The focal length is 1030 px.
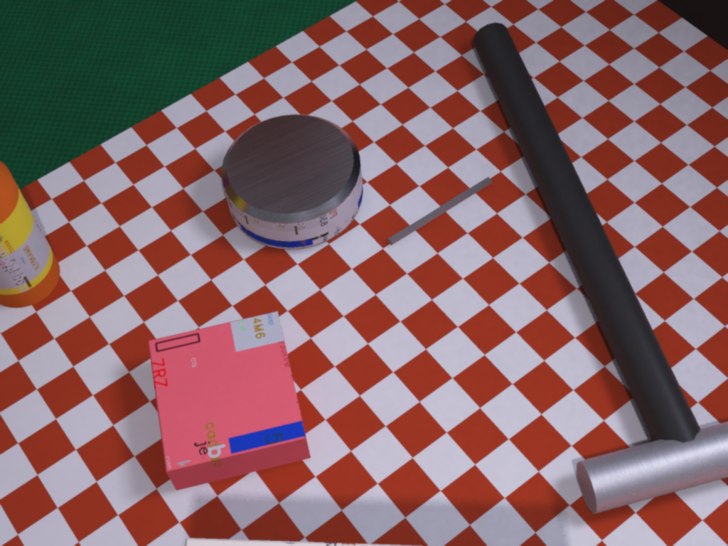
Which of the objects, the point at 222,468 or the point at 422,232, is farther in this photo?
the point at 422,232

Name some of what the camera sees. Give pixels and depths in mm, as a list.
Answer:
- hammer [612,305]: 570 mm
- can [293,181]: 616 mm

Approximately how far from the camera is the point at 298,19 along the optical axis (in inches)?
80.08

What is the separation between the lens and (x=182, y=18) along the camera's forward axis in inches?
80.87

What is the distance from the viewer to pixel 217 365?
0.56 m

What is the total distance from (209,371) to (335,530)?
0.11 metres

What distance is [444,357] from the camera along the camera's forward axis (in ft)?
1.92

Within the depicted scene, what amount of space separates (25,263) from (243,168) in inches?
5.41

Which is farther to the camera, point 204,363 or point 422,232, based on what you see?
point 422,232

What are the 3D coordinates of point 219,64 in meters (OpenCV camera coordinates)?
(-0.277, -0.399, 1.978)

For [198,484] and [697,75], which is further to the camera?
[697,75]

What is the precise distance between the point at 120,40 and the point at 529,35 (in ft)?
4.80

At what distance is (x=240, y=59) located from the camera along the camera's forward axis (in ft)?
6.50

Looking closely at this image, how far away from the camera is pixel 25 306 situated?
61.9 centimetres

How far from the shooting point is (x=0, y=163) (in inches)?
21.92

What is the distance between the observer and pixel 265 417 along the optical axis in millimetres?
540

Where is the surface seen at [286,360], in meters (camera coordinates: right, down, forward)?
(-0.042, 0.047, 0.558)
